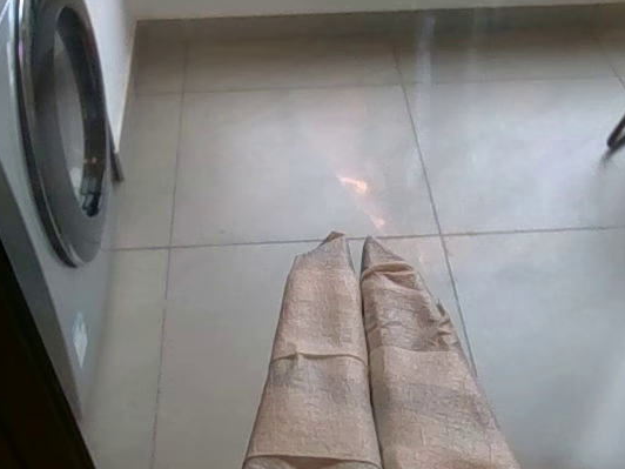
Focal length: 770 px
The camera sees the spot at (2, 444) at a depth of 84 cm.
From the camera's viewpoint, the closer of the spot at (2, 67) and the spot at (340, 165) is the spot at (2, 67).
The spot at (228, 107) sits 189 cm from the camera.
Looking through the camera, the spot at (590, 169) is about 174 cm away.
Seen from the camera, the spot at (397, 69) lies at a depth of 199 cm.
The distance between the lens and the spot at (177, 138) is 181 cm.
